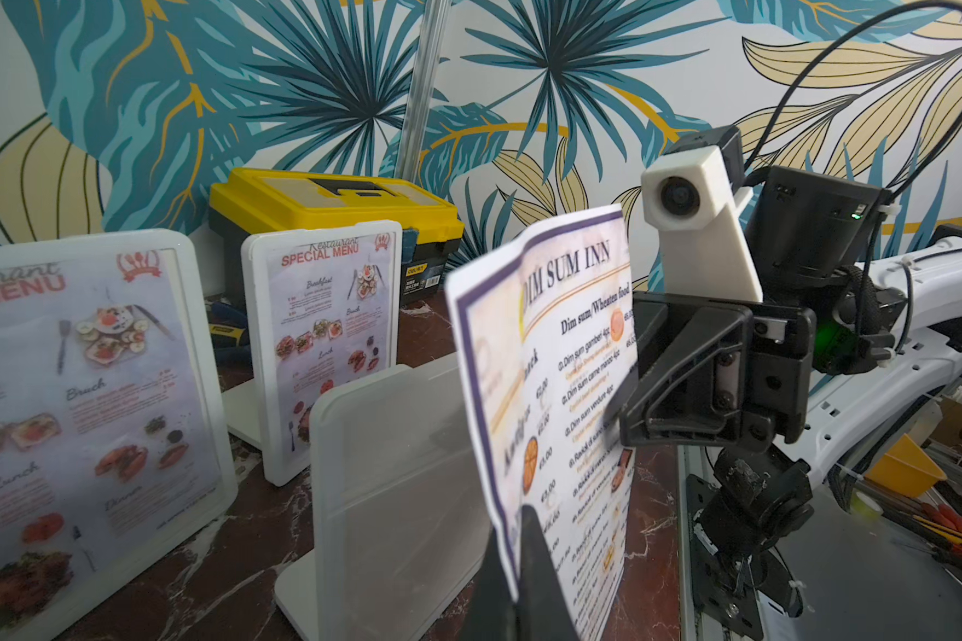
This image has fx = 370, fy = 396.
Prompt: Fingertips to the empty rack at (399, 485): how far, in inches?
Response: 6.1

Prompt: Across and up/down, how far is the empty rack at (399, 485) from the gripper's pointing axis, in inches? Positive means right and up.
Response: [-2.8, -4.0]

